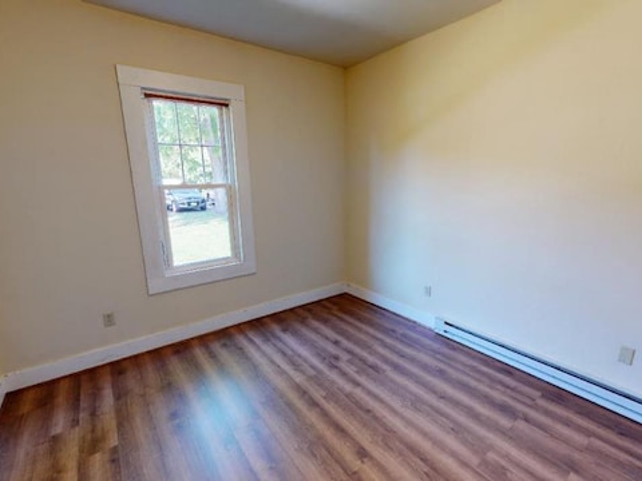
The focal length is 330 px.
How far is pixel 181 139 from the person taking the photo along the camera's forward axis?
2.83 m

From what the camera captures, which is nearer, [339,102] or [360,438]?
[360,438]

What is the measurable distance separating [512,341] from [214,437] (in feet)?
6.85

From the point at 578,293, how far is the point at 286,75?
2.96 m

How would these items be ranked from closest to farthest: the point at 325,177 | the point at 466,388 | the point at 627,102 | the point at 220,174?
1. the point at 627,102
2. the point at 466,388
3. the point at 220,174
4. the point at 325,177

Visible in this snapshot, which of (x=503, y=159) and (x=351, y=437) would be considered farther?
(x=503, y=159)

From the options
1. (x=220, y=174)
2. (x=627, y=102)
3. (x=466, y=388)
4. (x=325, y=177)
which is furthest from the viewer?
(x=325, y=177)

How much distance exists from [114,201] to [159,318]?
3.28 feet

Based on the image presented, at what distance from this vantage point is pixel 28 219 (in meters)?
2.30

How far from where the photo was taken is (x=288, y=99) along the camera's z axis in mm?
3229

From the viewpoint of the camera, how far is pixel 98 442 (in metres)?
1.88

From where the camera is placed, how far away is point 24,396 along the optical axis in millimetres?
2317

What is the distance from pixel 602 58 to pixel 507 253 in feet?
4.18

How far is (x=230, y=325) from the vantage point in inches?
126

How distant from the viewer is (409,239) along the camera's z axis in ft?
10.3

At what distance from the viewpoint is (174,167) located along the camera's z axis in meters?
2.81

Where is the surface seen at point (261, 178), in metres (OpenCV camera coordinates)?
(-0.54, -0.59, 3.21)

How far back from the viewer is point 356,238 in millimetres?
3778

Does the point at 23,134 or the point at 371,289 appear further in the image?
the point at 371,289

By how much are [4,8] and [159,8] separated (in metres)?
0.83

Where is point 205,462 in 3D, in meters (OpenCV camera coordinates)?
(-0.56, 1.11, 1.71)

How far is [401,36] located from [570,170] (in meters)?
1.71

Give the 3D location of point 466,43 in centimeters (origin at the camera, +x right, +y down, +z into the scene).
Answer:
(108, -146, 240)
